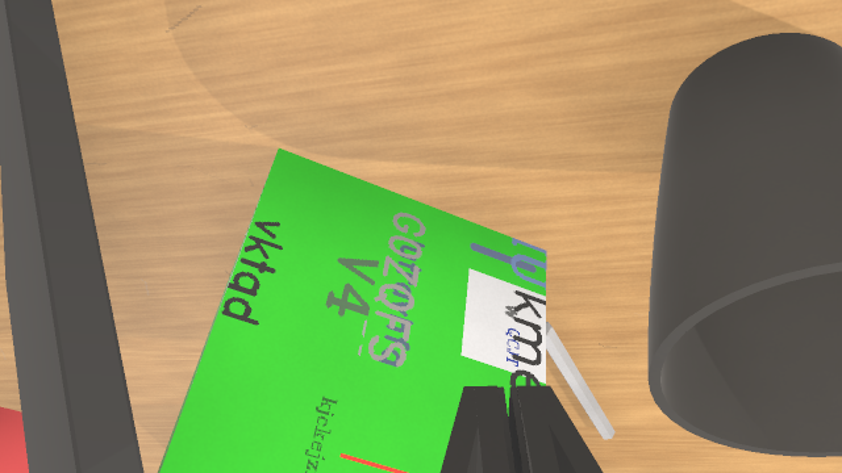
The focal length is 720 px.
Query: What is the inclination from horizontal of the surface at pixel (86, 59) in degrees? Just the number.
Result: 0
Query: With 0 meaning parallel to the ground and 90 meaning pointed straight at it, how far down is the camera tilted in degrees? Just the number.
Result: 41
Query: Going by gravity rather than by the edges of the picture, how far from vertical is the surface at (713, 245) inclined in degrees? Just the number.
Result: 7
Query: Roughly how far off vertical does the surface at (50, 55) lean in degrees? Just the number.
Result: 0
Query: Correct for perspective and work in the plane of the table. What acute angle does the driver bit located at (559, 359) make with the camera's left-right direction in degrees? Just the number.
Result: 63
